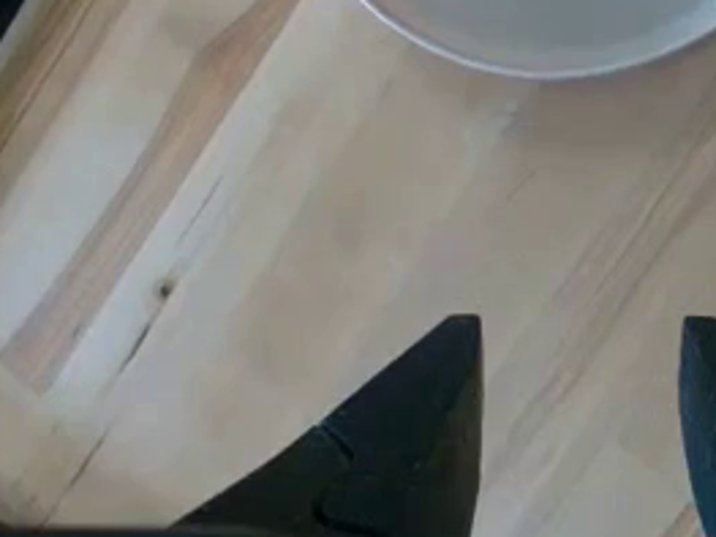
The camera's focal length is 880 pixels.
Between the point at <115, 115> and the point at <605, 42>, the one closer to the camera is the point at <605, 42>.
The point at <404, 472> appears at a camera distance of 6.8 cm.
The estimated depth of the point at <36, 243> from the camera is 36.5 cm.
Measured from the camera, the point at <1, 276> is 37.1 cm away.
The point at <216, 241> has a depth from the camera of 33.9 cm.
